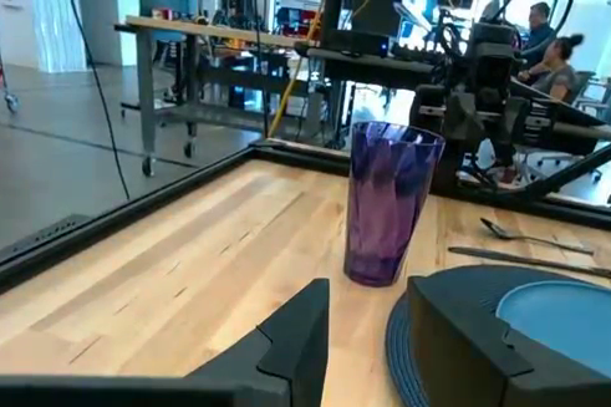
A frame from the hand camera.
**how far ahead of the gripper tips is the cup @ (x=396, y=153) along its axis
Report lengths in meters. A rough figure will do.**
0.27

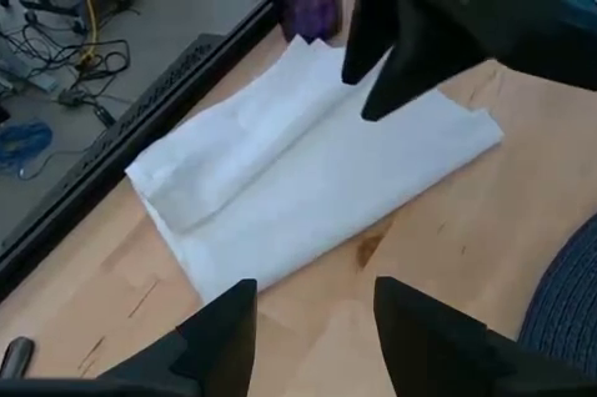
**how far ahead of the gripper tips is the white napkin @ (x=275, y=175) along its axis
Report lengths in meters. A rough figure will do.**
0.22

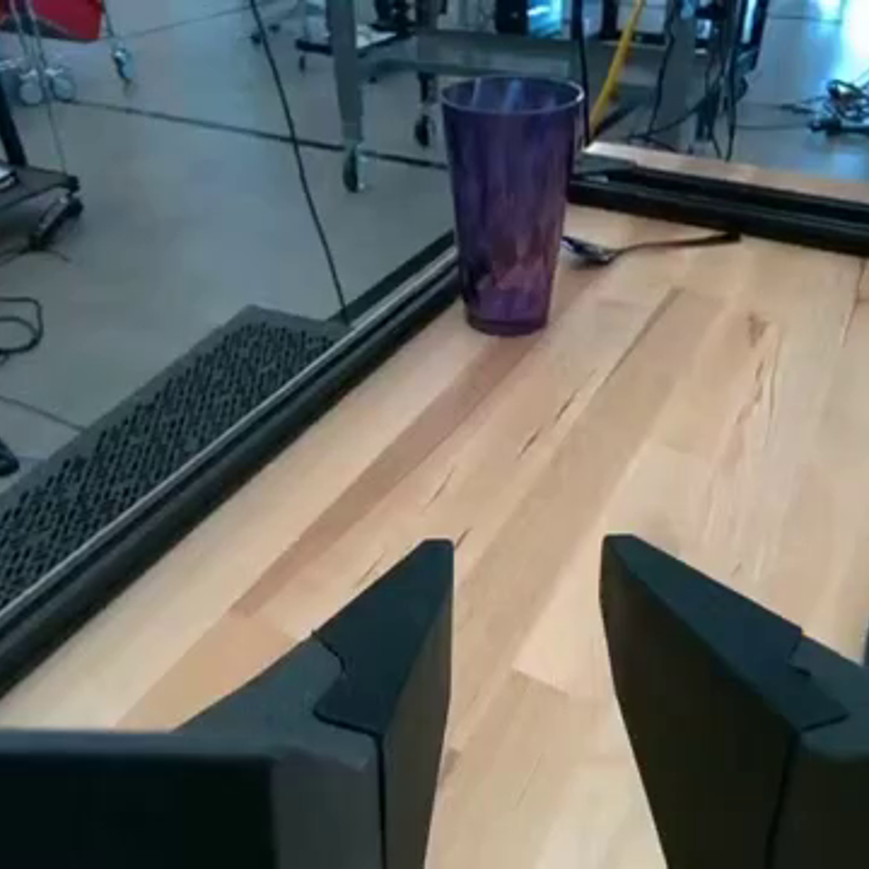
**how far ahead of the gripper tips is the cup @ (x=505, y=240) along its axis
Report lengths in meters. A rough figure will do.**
0.44

